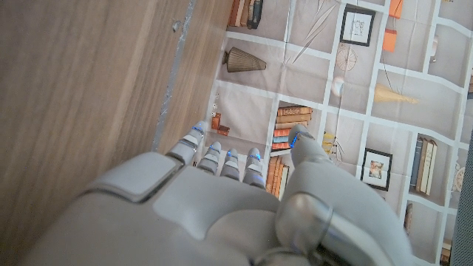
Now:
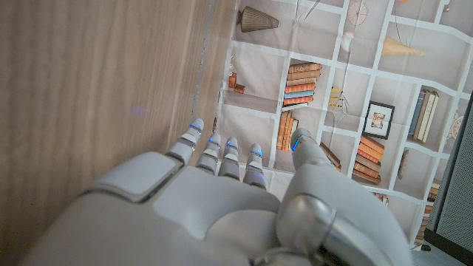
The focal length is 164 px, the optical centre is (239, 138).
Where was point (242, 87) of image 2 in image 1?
[227, 129]
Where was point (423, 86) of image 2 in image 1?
[419, 134]
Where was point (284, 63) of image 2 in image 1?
[273, 106]
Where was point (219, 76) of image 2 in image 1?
[199, 116]
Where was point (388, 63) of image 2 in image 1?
[381, 109]
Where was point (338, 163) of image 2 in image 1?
hidden
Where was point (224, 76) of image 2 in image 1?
[207, 116]
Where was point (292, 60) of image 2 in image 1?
[281, 102]
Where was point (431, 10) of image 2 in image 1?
[419, 61]
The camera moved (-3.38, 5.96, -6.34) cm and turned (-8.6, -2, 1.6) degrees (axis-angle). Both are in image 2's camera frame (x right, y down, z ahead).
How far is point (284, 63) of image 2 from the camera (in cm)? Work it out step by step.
Same point in image 1: (273, 106)
Lens distortion: small, but non-square pixels can throw off triangulation
Estimated depth ≈ 54.9 cm
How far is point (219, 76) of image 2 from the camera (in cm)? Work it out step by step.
Same point in image 1: (199, 116)
Lens distortion: small
With the camera's turn undone = (199, 116) rotated by (8.6, 2, -1.6) degrees = (203, 92)
Disparity in x = 203 − 219 = -16 px
Pixels from centre = 203 − 239 = -36 px
Depth = (focal length × move right − pixels from centre × move ahead) ÷ disparity = (164 × (-3.38) − (-36) × (-6.34)) ÷ (-16) = (-554.32 − 228.24) ÷ (-16) = -782.56 ÷ (-16) = 48.9 cm
